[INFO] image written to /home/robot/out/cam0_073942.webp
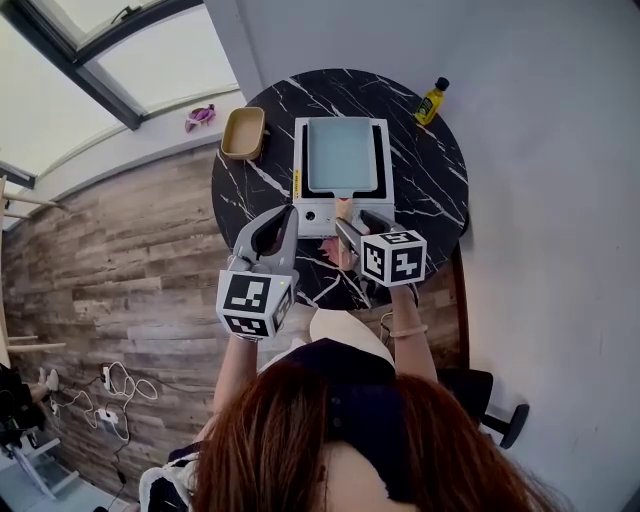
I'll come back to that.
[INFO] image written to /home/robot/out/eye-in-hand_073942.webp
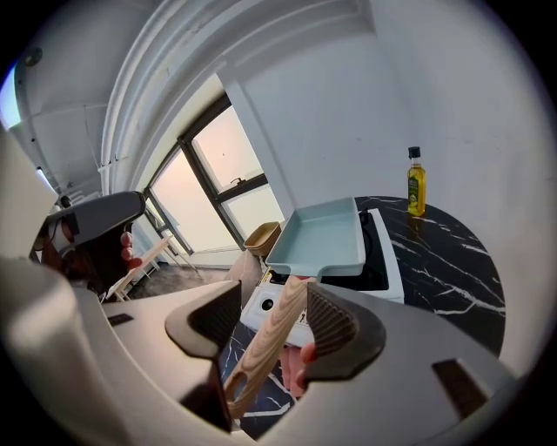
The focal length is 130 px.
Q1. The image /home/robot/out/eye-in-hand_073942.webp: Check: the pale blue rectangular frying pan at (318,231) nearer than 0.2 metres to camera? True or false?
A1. false

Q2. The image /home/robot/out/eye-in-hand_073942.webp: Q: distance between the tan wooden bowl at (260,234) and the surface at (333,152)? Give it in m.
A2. approximately 0.671 metres

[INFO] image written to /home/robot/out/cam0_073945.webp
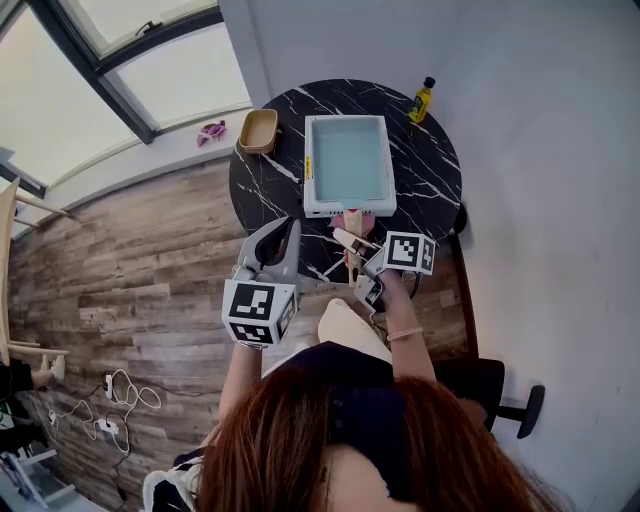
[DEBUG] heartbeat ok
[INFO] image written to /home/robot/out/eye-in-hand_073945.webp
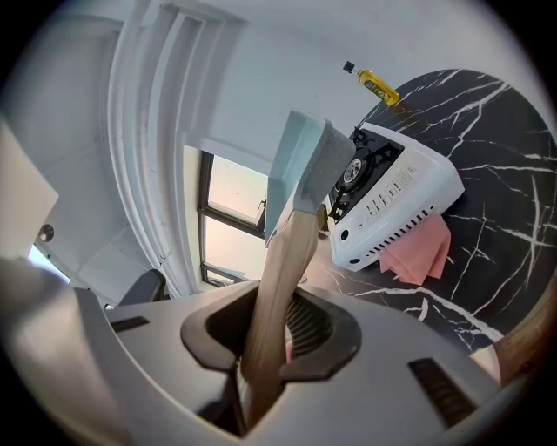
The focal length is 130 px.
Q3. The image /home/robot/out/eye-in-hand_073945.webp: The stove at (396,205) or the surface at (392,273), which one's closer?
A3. the stove at (396,205)

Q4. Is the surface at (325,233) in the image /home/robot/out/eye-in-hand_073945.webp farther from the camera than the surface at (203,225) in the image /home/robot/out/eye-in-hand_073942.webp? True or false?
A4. false

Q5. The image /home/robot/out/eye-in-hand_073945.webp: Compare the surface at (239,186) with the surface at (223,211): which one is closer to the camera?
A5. the surface at (239,186)

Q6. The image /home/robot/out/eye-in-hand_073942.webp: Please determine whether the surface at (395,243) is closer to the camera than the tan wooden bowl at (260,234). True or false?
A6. true

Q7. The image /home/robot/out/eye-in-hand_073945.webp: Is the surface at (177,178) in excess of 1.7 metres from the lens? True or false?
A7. false

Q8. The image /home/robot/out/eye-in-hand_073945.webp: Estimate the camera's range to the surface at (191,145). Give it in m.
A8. approximately 0.926 metres

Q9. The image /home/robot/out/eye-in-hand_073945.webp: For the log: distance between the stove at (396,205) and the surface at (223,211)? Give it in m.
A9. approximately 1.868 metres

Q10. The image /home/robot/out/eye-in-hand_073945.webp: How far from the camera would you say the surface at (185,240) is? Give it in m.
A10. approximately 1.833 metres

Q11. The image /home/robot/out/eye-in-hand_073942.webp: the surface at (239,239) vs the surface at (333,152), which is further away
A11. the surface at (239,239)

